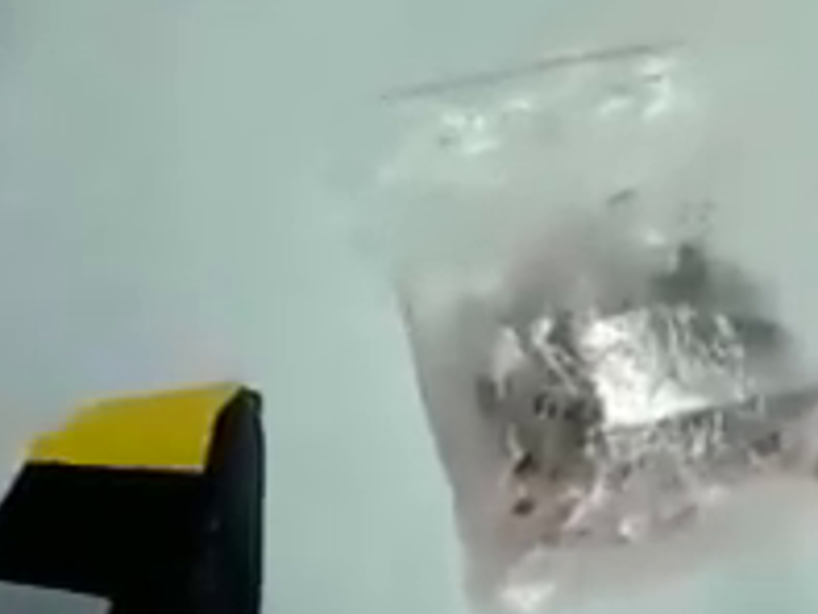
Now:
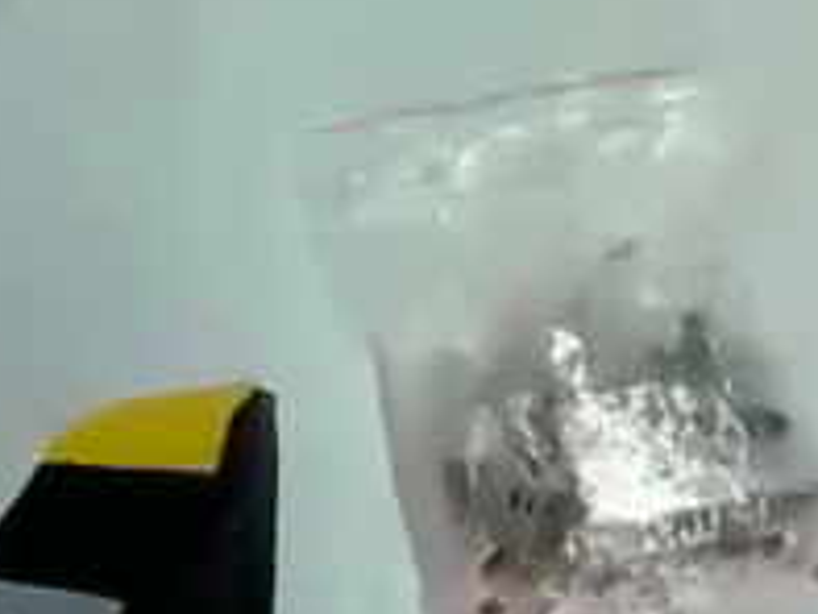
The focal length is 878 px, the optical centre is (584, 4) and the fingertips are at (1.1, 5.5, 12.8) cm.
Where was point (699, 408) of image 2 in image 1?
[699, 320]
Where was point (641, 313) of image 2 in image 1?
[643, 250]
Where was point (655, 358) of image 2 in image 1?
[657, 284]
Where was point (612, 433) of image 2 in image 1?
[623, 346]
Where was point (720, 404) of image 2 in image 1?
[718, 318]
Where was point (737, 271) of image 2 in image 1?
[725, 210]
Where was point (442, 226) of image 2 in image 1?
[458, 182]
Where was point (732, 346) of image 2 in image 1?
[726, 275]
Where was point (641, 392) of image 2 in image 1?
[646, 312]
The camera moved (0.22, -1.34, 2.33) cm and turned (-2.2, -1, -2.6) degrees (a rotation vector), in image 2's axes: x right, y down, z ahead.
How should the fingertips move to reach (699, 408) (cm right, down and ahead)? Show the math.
Match in image 1: (699, 320)
Lens distortion: too large to triangulate
Depth ≈ 13.6 cm
Right of the camera ≈ 1.9 cm
Down from the camera ≈ 6.8 cm
Offset = (right, down, depth) - fingertips = (1.9, 6.8, 13.6) - (1.1, 5.5, 12.8) = (0.8, 1.3, 0.8) cm
If I closed now, would that point be between the fingertips? maybe
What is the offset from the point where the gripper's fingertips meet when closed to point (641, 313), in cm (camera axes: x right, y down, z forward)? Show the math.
Match in image 1: (643, 250)
Lens distortion: small
Without the rotation = (643, 250) rotated by (2.2, 1, 2.6) degrees = (647, 217)
Shift in y = 217 - 313 = -96 px
Pixels from centre = 217 - 4 = 213 px
Depth = (focal length × move down - pixels from centre × move ahead) / shift = (878 × (-1.34) - 213 × 2.33) / (-96) = (-1176.52 - 496.29) / (-96) = -1672.81 / (-96) = 17.4 cm
Right of the camera ≈ 1.2 cm
Down from the camera ≈ 6.5 cm
Offset = (right, down, depth) - fingertips = (1.2, 6.5, 17.4) - (1.1, 5.5, 12.8) = (0.1, 1.0, 4.6) cm
If I closed now, would that point be between the fingertips? no
